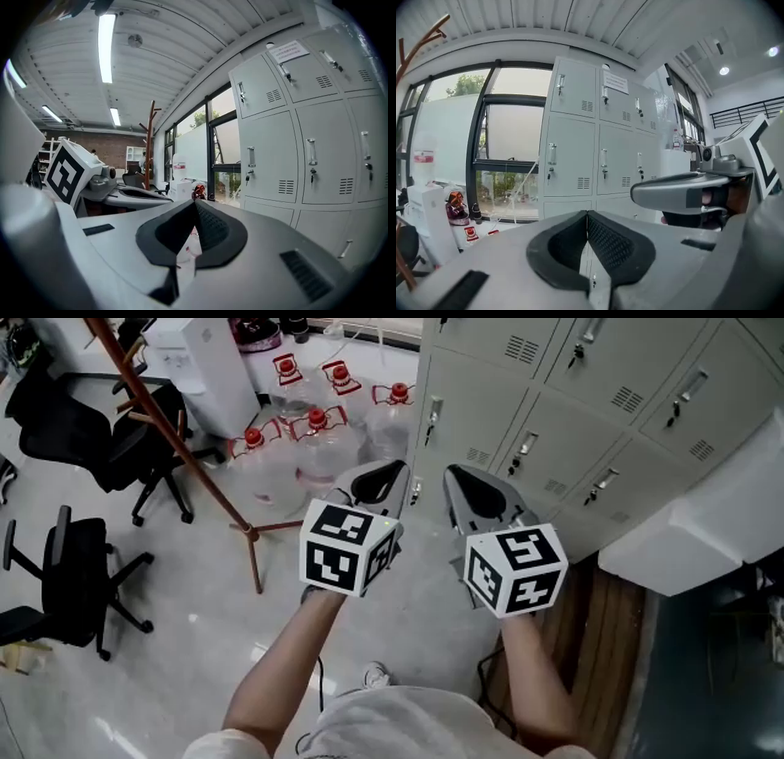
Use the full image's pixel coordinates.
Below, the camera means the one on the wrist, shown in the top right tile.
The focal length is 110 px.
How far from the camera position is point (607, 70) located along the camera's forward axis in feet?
2.253

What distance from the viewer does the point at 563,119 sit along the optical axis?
546 mm

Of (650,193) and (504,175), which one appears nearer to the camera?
(650,193)

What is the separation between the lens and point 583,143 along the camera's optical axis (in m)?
0.576

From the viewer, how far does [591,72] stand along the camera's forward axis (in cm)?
63.5

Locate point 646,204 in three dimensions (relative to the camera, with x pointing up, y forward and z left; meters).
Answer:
(-0.053, 0.099, -0.061)

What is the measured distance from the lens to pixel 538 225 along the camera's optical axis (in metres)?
0.067

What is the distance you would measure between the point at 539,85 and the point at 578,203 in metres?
1.564

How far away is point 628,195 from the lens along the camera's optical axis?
66.4cm

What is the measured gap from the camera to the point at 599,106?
63.4 centimetres

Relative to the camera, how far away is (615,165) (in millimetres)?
642

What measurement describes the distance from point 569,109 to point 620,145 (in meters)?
0.377

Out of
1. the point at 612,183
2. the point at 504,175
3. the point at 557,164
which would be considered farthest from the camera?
the point at 504,175

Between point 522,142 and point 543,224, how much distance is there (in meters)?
1.401

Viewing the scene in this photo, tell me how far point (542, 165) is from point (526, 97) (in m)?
1.120

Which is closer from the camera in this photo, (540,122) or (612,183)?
(612,183)

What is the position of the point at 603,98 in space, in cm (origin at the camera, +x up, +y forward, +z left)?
(37.6, 65.0, -9.4)

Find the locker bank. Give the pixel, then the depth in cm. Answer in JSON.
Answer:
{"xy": [597, 142], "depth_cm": 60.8}
